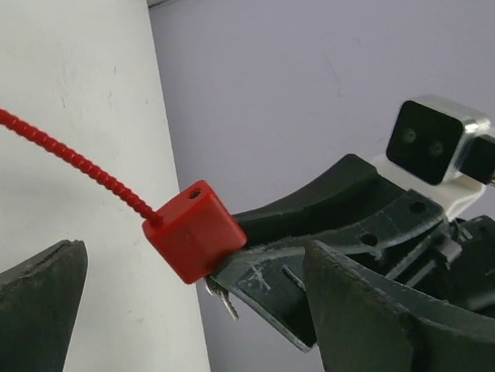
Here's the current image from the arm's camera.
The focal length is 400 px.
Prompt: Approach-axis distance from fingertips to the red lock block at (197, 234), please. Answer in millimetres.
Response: 10 millimetres

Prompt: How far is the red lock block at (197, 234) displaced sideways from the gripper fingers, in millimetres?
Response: right 2 millimetres

